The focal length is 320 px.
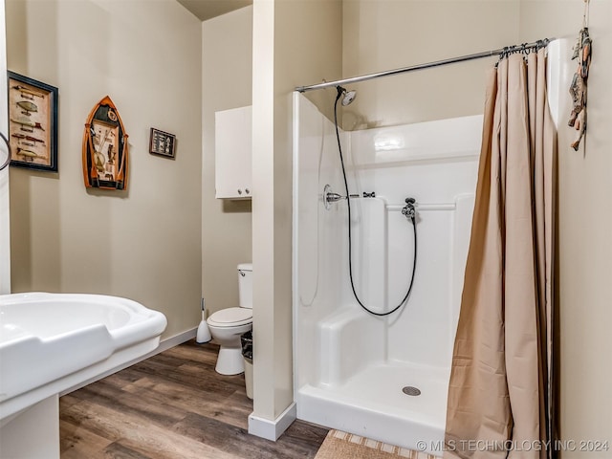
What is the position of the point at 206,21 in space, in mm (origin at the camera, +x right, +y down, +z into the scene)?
(-955, -1988, 3051)

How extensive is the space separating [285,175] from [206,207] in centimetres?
164

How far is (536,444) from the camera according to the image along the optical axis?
1.19m

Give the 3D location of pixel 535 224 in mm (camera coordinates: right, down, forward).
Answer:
(907, -21, 1264)

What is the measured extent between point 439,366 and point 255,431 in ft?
4.27

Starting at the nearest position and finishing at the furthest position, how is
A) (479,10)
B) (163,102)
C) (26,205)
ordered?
(26,205) < (479,10) < (163,102)

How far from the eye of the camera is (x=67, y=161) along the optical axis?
6.66 feet

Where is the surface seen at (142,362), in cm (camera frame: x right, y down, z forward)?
(-127, 104, 248)

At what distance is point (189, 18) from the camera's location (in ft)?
9.60

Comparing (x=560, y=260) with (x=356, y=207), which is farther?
(x=356, y=207)

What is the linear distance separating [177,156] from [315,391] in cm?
223

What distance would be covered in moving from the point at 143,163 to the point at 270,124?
147 cm

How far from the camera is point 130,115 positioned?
2430 millimetres

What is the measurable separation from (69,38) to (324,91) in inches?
65.0

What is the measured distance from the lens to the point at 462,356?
1414mm

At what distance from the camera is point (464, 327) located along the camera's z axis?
142 centimetres

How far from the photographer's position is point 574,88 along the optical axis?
37.4 inches

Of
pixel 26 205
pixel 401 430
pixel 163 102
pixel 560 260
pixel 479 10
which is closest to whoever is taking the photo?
pixel 560 260

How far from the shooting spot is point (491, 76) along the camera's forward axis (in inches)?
54.0

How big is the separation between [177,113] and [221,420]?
2.43 m

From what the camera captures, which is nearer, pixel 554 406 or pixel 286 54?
pixel 554 406

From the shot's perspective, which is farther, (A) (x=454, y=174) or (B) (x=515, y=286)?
(A) (x=454, y=174)

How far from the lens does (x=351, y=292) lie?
94.9 inches
